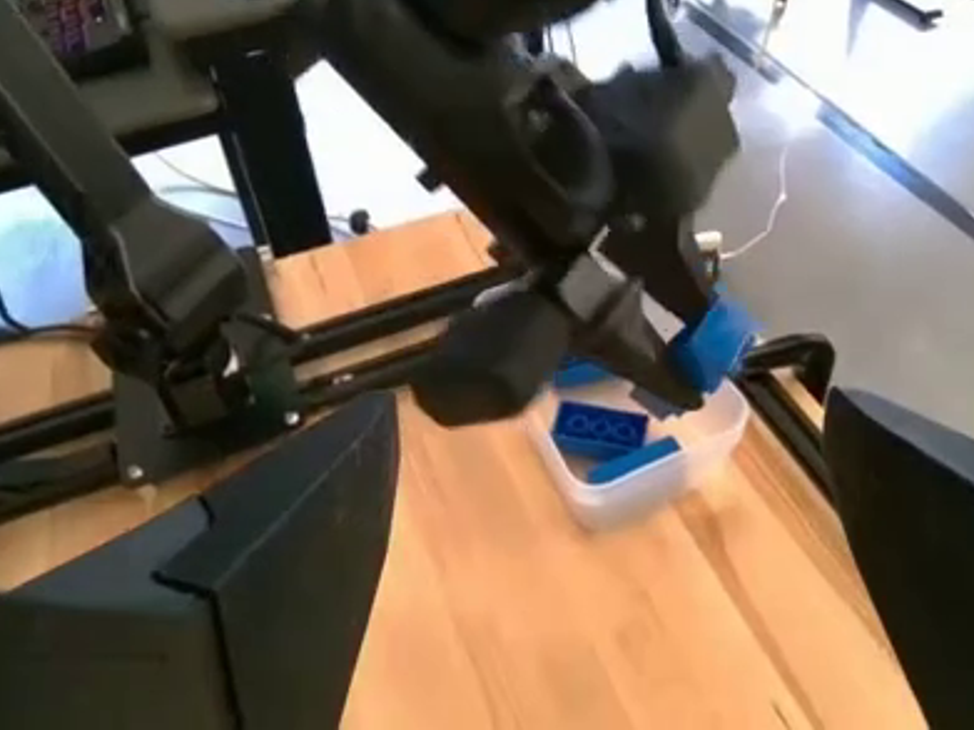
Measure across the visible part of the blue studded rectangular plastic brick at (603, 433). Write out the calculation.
Actual span ~ 6.3 cm
Opposite edges: (555, 424), (643, 441)
Span in the image = sqrt((643 - 555)**2 + (441 - 424)**2) = 90 px
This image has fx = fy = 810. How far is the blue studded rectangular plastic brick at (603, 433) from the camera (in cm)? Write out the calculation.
Depth = focal length * actual span / span in the image = 810 * 6.3 / 90 = 56.7 cm
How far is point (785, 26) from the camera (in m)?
2.986
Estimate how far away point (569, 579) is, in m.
0.508
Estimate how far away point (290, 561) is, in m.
0.072
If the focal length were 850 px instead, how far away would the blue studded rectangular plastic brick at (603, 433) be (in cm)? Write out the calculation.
Depth = focal length * actual span / span in the image = 850 * 6.3 / 90 = 59.5 cm
